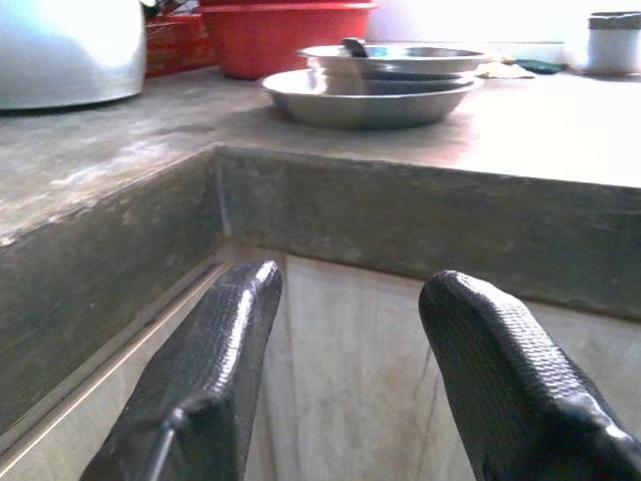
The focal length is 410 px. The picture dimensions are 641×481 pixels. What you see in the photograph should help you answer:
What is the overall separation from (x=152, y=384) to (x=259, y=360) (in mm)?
26

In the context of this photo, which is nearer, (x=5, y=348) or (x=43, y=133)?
(x=5, y=348)

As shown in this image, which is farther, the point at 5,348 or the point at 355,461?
the point at 355,461

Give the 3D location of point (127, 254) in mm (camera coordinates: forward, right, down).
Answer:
(219, -107, 7)

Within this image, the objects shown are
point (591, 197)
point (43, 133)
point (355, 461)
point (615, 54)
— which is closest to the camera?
point (591, 197)

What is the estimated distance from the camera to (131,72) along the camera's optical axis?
1.393ft

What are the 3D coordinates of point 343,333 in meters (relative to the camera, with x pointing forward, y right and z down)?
(0.348, 0.015, 0.080)

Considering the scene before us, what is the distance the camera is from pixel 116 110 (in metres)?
0.397

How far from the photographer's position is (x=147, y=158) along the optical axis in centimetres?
25.2

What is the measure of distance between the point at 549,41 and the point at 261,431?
2.361 feet

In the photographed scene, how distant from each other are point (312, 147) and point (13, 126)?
268 millimetres

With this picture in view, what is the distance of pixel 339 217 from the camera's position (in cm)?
26.8

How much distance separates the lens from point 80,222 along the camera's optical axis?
0.620 feet

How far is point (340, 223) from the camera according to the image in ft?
0.887

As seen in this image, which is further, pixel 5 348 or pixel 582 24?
pixel 582 24

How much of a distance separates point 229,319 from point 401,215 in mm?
194

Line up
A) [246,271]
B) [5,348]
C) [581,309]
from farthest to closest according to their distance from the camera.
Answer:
1. [581,309]
2. [5,348]
3. [246,271]

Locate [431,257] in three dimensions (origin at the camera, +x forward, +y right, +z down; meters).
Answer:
(0.258, 0.067, 0.011)

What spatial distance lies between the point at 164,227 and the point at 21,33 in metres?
0.245

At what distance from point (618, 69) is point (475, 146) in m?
0.450

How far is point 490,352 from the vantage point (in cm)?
6.9

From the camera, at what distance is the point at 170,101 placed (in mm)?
433

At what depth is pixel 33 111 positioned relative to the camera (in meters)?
0.393
